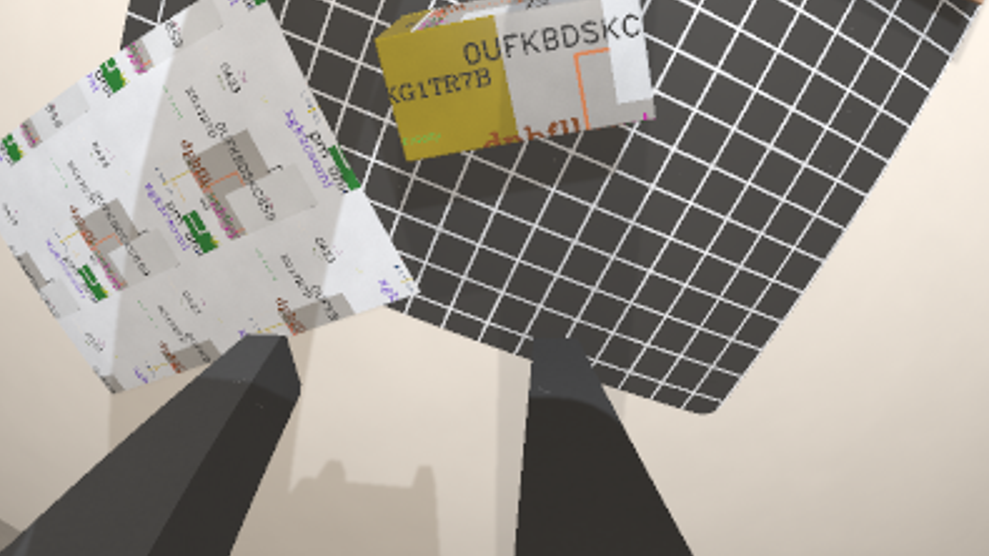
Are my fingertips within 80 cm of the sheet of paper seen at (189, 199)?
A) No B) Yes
B
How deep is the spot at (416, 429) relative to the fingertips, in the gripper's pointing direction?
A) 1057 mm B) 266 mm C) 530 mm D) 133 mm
B
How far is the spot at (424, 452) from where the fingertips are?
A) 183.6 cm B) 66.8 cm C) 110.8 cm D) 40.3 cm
D
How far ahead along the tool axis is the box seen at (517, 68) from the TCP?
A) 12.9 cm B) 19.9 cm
B
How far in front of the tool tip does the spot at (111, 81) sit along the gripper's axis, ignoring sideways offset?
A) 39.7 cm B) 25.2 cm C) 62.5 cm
B
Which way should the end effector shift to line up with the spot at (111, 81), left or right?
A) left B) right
A
